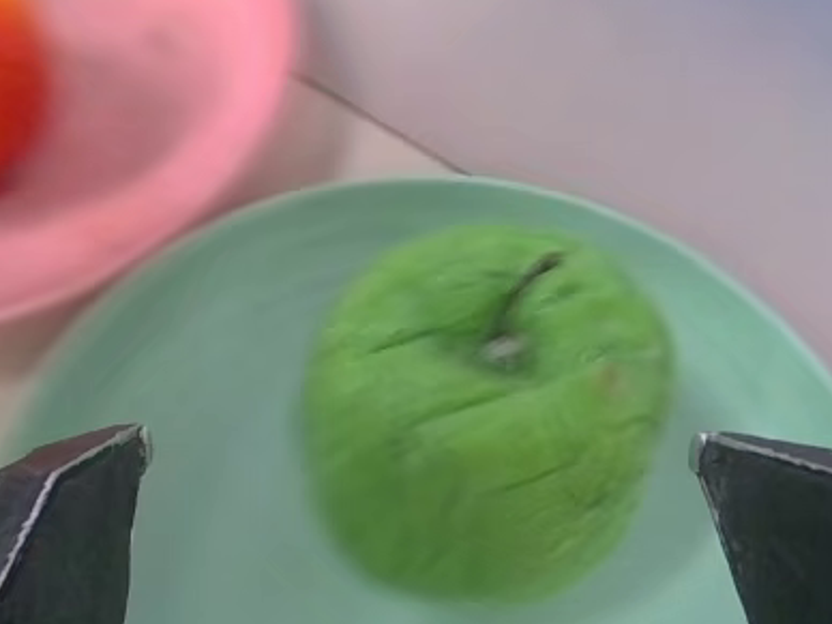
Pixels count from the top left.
**Question:** width of the apple located at (487, 406)? Tell me briefly.
**Answer:** Around 65 millimeters across.

**Question:** Camera distance of the apple located at (487, 406)? Tell me briefly.
**Answer:** 144 millimeters, roughly.

